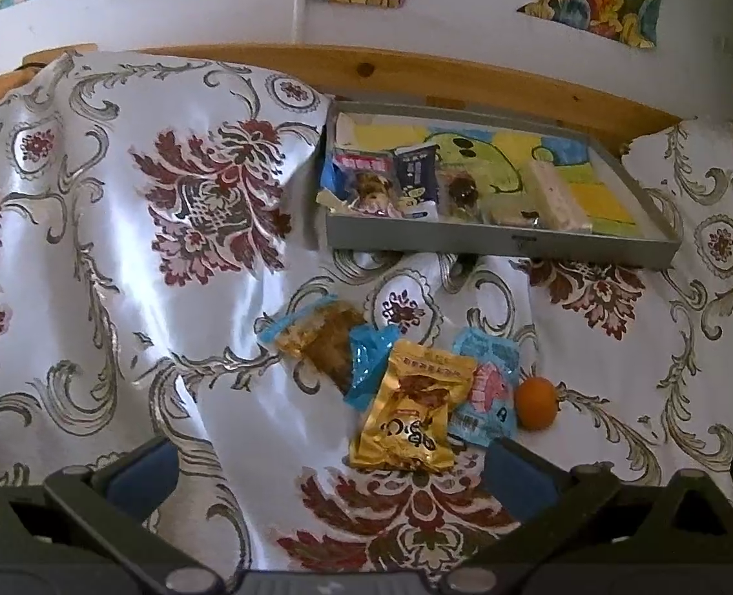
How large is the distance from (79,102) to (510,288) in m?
0.409

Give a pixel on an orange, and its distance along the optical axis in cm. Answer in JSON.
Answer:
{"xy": [535, 404], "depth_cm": 31.8}

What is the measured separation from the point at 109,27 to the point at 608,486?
2.525 ft

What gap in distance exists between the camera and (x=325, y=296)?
39.3 cm

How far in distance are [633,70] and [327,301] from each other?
0.622m

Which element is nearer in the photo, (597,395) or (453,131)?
(597,395)

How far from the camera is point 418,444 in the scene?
286 millimetres

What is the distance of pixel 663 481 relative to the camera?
262 mm

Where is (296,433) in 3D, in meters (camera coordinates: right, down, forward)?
(-0.043, 0.085, 0.287)

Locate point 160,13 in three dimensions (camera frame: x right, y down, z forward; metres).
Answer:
(-0.284, -0.413, 0.550)

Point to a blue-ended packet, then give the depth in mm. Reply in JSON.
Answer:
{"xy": [321, 339], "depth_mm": 335}

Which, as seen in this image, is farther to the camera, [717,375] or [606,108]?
[606,108]

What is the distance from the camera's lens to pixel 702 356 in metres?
0.364

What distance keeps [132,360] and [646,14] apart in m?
0.803

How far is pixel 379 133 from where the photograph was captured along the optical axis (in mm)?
556

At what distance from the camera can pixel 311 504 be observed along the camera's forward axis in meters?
0.244

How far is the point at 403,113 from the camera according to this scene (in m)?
0.574

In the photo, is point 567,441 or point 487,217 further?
point 487,217

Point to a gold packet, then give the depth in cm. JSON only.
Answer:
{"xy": [412, 407], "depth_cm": 30.4}

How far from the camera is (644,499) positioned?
0.255ft

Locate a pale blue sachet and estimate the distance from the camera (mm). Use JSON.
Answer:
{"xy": [487, 388], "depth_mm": 326}

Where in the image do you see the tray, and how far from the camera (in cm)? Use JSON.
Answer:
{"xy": [496, 247], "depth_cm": 40.5}
